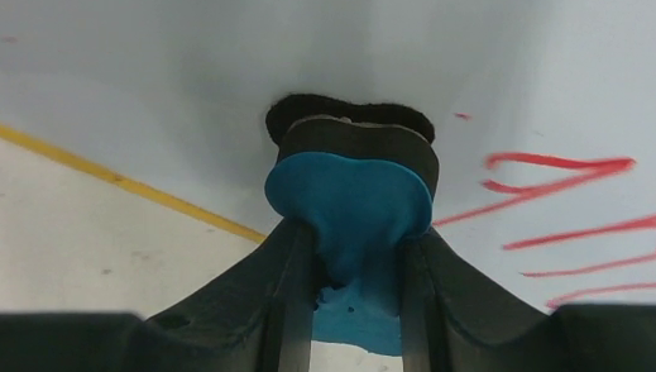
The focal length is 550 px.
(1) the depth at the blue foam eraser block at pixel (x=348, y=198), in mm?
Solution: Approx. 122 mm
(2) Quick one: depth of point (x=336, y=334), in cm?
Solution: Approx. 15 cm
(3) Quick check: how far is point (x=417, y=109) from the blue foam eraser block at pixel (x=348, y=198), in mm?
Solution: Approx. 27 mm
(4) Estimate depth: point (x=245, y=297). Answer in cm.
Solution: Approx. 9 cm
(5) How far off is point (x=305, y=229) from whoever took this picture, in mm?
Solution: Approx. 125 mm
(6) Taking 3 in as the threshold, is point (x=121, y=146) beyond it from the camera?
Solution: Yes
